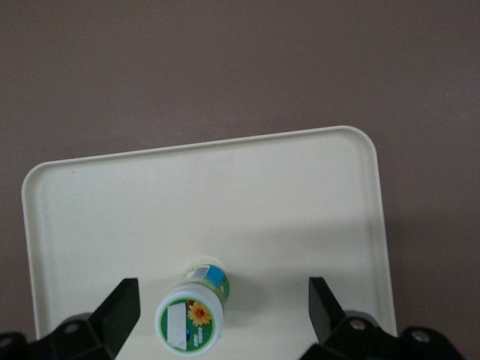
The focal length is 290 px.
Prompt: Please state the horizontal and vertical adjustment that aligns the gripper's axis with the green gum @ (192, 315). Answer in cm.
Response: left 3.2, down 6.5

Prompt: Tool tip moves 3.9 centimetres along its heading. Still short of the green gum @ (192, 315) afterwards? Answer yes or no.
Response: Yes

